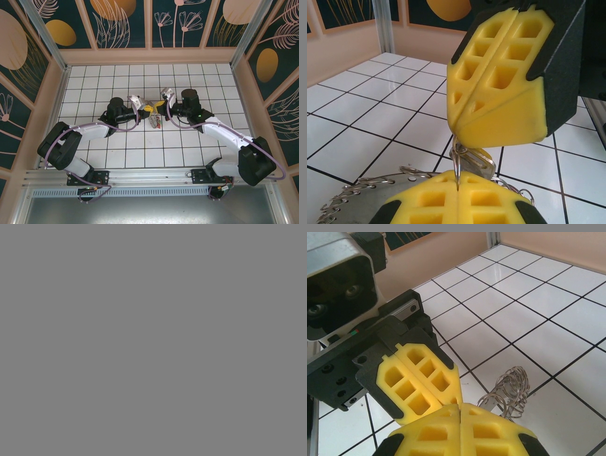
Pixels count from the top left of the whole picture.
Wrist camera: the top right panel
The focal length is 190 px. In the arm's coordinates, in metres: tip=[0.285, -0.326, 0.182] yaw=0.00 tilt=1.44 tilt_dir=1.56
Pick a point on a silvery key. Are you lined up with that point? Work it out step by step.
Silvery key: pixel (483, 160)
Going straight down, the gripper lands at: (458, 180)
Gap right in the picture ≈ 0.013 m
Gap up in the picture ≈ 0.009 m
Picture right, in the arm's axes = (cos(yaw), sin(yaw)) = (cos(0.00), sin(0.00)) = (1.000, 0.000)
Picture up, in the arm's axes = (-sin(yaw), cos(yaw)) = (0.000, 1.000)
Move = gap right · picture right + gap up · picture up = 0.013 · (1.000, 0.000) + 0.009 · (0.000, 1.000) = (0.013, 0.009) m
New position = tip + move = (0.285, -0.326) + (0.013, 0.009) = (0.298, -0.317) m
Distance to move = √(0.013² + 0.009²) = 0.016 m
Lined up (within 0.02 m)? 0.016 < 0.02, so yes
